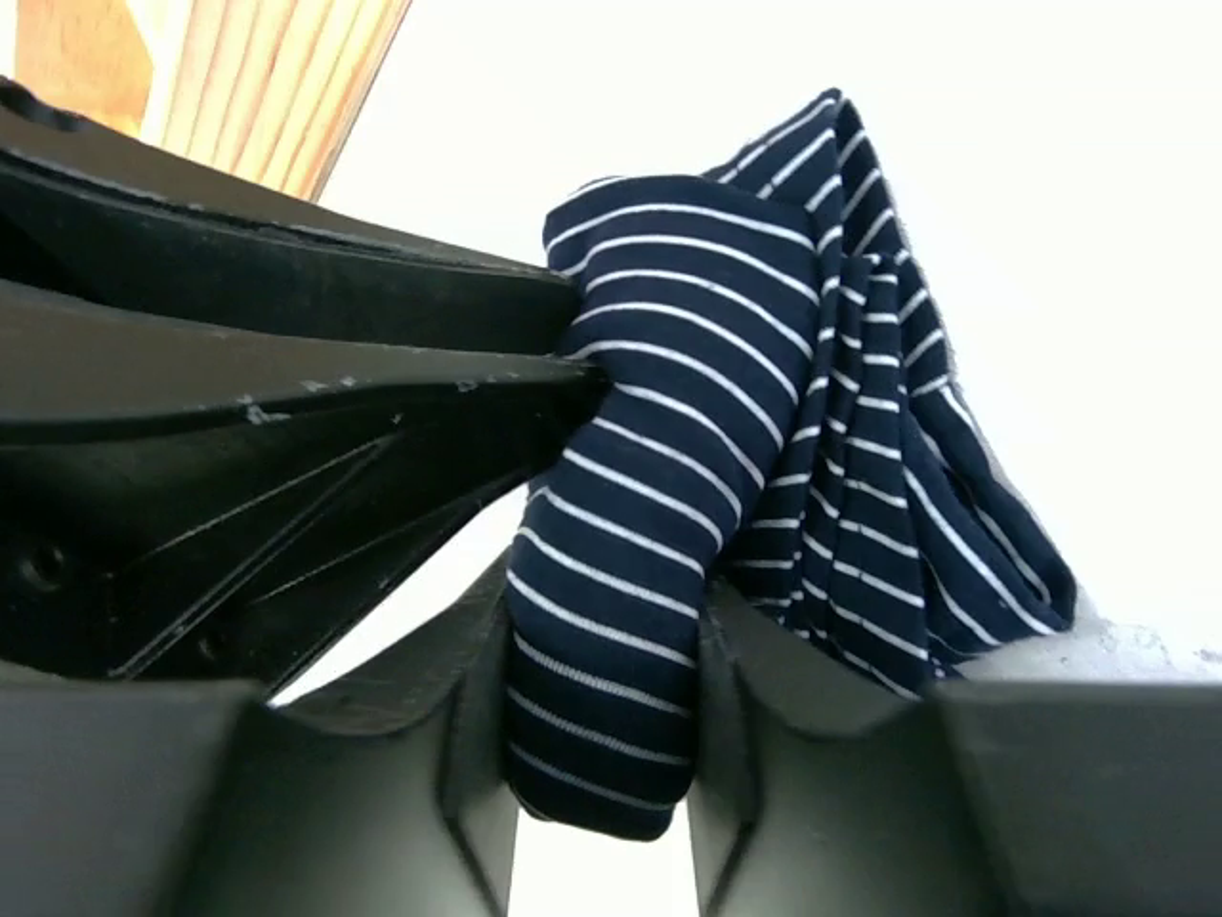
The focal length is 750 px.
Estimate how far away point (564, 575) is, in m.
0.12
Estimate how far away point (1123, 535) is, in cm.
10.3
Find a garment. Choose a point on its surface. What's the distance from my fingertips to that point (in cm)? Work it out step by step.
Where the fingertips would meet: at (592, 551), depth ≈ 14.9 cm
Garment: at (783, 440), depth ≈ 12.4 cm
Ahead = object depth - fingertip depth = 12.4 - 14.9 = -2.5 cm
Right of the fingertips ≈ 3.2 cm
Down from the fingertips ≈ -2.1 cm
Straight-line distance = √(ahead² + right² + down²) = √((-2.5)² + 3.2² + (-2.1)²) = 4.6 cm
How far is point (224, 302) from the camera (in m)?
0.11
